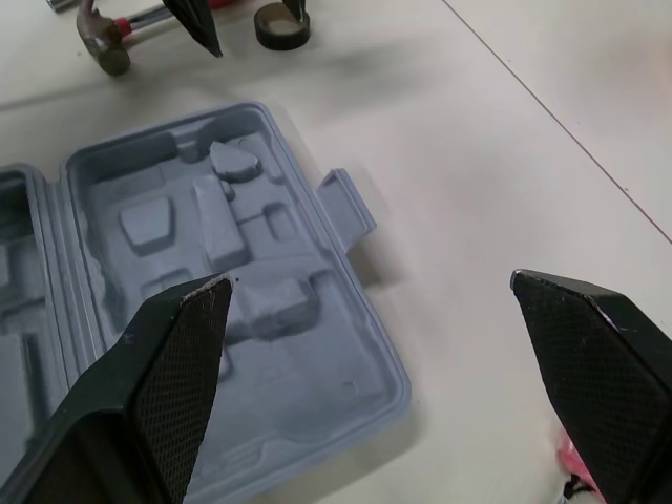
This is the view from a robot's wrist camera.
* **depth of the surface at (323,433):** 16.9cm.
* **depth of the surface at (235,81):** 28.0cm.
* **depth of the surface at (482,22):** 32.9cm.
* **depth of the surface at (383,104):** 27.8cm.
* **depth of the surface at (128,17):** 29.6cm.
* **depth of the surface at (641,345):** 6.3cm.
